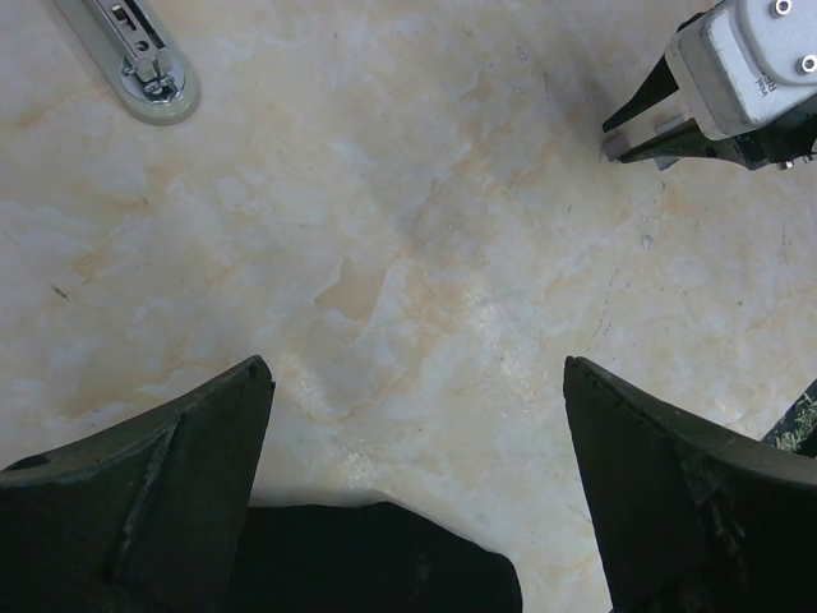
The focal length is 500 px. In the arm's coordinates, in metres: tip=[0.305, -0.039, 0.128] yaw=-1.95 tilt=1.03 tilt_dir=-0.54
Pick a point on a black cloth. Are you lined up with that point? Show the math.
Black cloth: pixel (373, 558)
Where the gripper would land if it went straight down: (363, 374)
Offset right in the picture: about 0.004 m
Offset up in the picture: about -0.088 m
Picture right, in the arm's axes = (cos(yaw), sin(yaw)) = (cos(-1.95), sin(-1.95)) = (-0.370, -0.929)
Picture up, in the arm's axes = (-sin(yaw), cos(yaw)) = (0.929, -0.370)
Move = offset right * picture right + offset up * picture up = 0.004 * (-0.370, -0.929) + (-0.088) * (0.929, -0.370) = (-0.083, 0.029) m
Target = tip + move = (0.305, -0.039) + (-0.083, 0.029) = (0.222, -0.010) m
Length of the move = sqrt((-0.083)^2 + 0.029^2) = 0.088 m
Lined up (within 0.02 m)? 0.088 >= 0.02, so no
